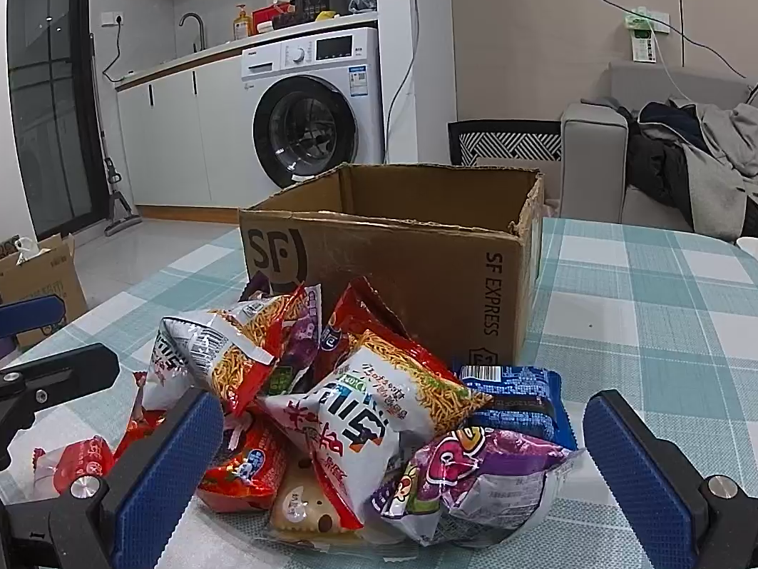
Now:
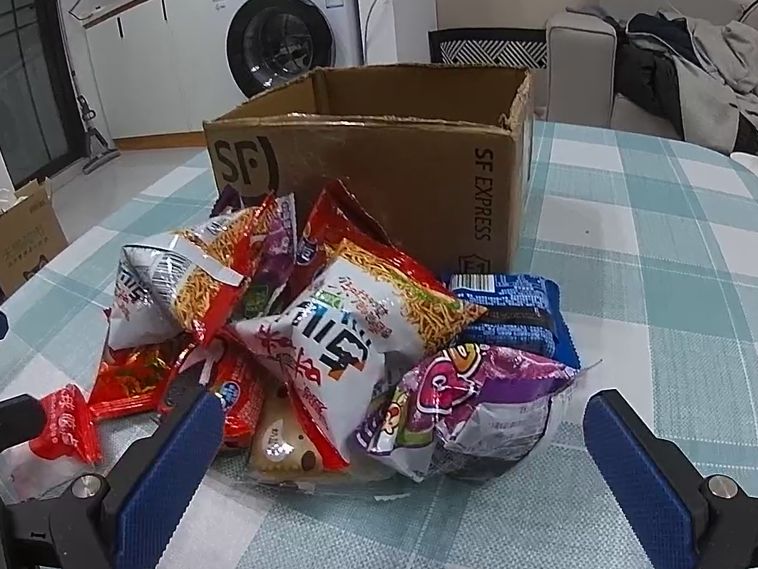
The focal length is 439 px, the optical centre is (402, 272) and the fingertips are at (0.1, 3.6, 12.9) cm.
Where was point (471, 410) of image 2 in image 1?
[473, 482]
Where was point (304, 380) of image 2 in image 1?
[327, 451]
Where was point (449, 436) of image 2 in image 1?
[453, 504]
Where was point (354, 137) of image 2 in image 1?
[378, 237]
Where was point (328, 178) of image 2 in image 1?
[353, 273]
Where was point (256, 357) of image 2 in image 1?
[283, 429]
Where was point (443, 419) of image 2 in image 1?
[449, 489]
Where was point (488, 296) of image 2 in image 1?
[494, 385]
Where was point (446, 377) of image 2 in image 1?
[453, 454]
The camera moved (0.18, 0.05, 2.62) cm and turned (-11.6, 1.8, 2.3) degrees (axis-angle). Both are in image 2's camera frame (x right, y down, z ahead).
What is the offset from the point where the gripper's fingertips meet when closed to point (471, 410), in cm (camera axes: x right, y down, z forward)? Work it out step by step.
Match in image 1: (473, 482)
Lens distortion: too large to triangulate
Depth ≈ 14.6 cm
Right of the camera ≈ 2.4 cm
Down from the camera ≈ 4.8 cm
From the fingertips = (right, down, depth) - fingertips = (2.4, 4.8, 14.6) - (0.1, 3.6, 12.9) = (2.3, 1.2, 1.7) cm
Between the fingers? maybe
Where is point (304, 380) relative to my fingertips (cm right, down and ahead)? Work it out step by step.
Match in image 1: (327, 451)
Lens distortion: too large to triangulate
Depth ≈ 15.9 cm
Right of the camera ≈ -3.7 cm
Down from the camera ≈ 4.1 cm
From the fingertips = (right, down, depth) - fingertips = (-3.7, 4.1, 15.9) - (0.1, 3.6, 12.9) = (-3.8, 0.5, 3.0) cm
Between the fingers? no
